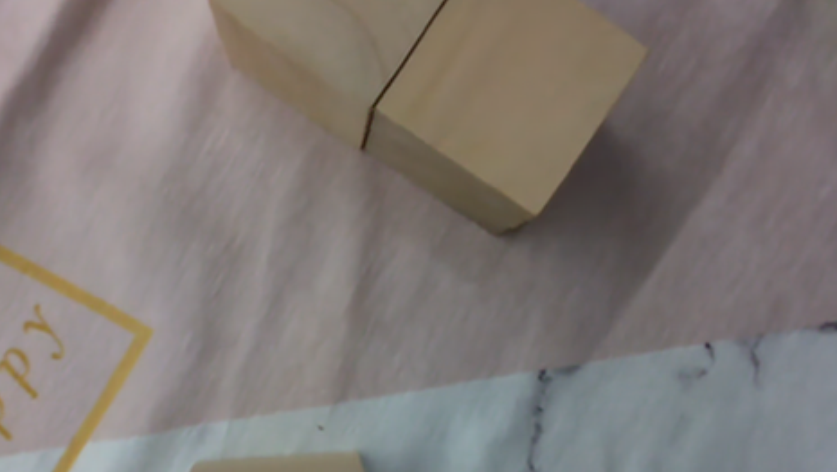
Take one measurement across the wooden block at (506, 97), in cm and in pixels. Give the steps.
True span ≈ 5.7 cm
Opposite edges: (421, 41), (582, 147)
Span in pixels = √((582 - 421)² + (147 - 41)²) = 193 px
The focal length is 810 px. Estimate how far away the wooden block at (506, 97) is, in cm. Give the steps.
Distance = focal length × true span / span in pixels = 810 × 5.7 / 193 = 23.9 cm
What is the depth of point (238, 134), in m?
0.301
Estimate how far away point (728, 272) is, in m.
0.302
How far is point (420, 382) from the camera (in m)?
0.300
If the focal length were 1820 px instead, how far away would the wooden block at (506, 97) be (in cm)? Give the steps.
Distance = focal length × true span / span in pixels = 1820 × 5.7 / 193 = 53.8 cm
